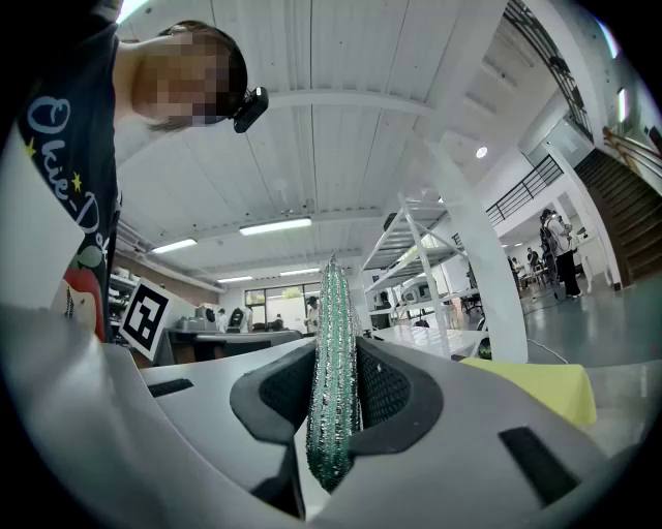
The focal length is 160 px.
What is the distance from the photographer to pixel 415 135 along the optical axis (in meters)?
1.455

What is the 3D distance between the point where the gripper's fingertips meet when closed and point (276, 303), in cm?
583.6

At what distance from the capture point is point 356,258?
4.995 meters

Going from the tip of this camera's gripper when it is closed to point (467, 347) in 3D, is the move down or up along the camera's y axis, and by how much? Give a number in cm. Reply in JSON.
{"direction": "down", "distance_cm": 61.9}

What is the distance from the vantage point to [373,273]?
5.351 meters

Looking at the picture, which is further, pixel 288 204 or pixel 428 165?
pixel 288 204

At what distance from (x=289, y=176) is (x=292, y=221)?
701mm

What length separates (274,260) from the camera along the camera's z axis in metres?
4.496

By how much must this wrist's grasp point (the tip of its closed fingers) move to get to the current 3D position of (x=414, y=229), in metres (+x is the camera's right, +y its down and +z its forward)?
(0.636, -0.334, 1.107)

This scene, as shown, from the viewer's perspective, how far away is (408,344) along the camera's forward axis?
4.841ft

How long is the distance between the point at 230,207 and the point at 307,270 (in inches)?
116.70

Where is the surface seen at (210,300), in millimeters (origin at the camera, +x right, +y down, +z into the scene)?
(-4869, 1396, 4876)

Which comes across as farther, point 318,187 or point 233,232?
point 233,232

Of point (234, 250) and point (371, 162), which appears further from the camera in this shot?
point (234, 250)

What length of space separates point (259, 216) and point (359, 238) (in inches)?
98.58

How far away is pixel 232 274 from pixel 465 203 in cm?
590.3

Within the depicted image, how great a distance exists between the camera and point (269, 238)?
11.218ft

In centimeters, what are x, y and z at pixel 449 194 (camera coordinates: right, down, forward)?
(105.0, -65.4, 123.0)

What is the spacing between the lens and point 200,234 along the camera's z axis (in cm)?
257.7

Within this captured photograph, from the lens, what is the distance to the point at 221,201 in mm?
2076

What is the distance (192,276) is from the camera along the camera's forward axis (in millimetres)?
4111

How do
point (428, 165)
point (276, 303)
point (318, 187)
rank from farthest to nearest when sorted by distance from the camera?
point (276, 303), point (318, 187), point (428, 165)

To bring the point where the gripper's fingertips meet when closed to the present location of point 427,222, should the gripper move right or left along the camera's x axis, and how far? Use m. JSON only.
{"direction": "right", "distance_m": 1.031}

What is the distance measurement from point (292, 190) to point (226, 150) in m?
1.077

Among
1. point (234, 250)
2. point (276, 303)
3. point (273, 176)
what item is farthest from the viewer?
point (276, 303)

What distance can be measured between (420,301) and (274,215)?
105.00 inches

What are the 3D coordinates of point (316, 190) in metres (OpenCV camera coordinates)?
(-0.355, -1.145, 2.301)
